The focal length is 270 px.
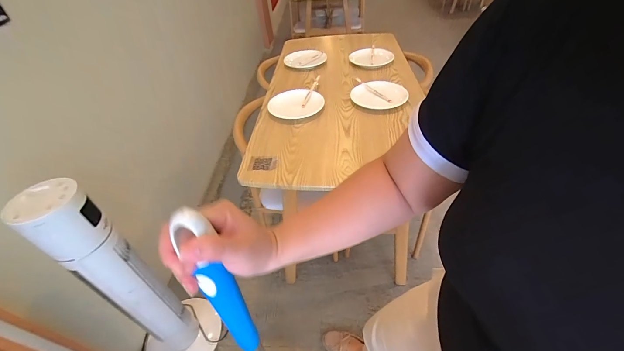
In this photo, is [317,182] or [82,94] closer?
[317,182]

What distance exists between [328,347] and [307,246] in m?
0.927

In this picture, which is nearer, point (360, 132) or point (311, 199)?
point (360, 132)

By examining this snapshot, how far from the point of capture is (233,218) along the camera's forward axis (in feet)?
0.819

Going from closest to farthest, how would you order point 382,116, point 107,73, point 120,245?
point 120,245 < point 382,116 < point 107,73

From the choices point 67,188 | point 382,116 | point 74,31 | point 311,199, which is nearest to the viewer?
point 67,188

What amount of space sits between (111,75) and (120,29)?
1.423 feet

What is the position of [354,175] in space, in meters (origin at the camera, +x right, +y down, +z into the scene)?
(0.055, 0.000, 0.345)

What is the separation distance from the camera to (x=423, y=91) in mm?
1047

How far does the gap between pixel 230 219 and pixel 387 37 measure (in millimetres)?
1411

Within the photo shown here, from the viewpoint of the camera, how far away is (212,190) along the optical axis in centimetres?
164.7

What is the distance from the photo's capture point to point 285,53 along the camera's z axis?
4.273 feet

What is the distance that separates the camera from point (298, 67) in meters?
1.171

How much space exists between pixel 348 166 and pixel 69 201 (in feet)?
2.051

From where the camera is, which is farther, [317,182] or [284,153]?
[284,153]

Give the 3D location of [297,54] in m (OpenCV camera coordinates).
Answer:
(-0.066, -0.544, 1.227)

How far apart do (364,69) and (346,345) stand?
3.483 ft

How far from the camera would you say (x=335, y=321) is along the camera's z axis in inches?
43.77

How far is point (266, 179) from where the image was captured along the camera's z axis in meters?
0.717

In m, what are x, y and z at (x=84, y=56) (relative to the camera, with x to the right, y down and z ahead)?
(-1.119, -0.586, 1.340)

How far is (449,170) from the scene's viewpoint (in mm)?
266

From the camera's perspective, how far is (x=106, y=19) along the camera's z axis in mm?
1117

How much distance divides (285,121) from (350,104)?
23.5 cm
